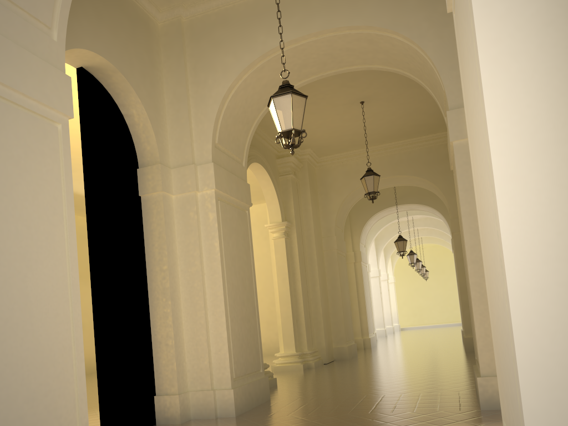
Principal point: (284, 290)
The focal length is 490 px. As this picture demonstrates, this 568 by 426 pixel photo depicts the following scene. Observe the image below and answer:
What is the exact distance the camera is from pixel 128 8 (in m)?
7.26

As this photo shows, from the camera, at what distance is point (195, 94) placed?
25.9ft

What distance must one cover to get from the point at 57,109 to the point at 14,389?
2.62 metres

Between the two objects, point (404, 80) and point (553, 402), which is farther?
point (404, 80)

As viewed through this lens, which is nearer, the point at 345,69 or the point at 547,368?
the point at 547,368

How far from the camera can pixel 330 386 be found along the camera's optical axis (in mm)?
9728

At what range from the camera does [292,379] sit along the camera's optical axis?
1155cm

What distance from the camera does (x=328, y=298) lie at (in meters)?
15.7

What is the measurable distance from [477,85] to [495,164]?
0.53m

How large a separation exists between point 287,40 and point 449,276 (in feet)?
116

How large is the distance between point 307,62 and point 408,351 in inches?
432

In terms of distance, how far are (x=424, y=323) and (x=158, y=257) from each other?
35694 millimetres

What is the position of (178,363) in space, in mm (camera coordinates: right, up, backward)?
(-1622, -1122, -7458)

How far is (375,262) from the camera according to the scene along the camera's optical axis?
28.8 metres

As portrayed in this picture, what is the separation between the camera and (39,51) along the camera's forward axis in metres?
4.52

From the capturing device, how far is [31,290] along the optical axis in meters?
4.14

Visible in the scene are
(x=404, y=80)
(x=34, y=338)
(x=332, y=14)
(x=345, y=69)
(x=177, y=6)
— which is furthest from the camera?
(x=404, y=80)

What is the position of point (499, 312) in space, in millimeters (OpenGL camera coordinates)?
(1192, -122, -2686)

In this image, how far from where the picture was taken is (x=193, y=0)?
774cm

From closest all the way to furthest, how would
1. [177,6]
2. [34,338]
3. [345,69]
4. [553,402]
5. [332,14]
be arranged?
[553,402] → [34,338] → [332,14] → [177,6] → [345,69]

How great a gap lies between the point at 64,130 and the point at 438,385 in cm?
706

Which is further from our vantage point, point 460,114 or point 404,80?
point 404,80

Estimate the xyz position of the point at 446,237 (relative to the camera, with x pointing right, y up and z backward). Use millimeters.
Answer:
(10419, 3392, -31194)
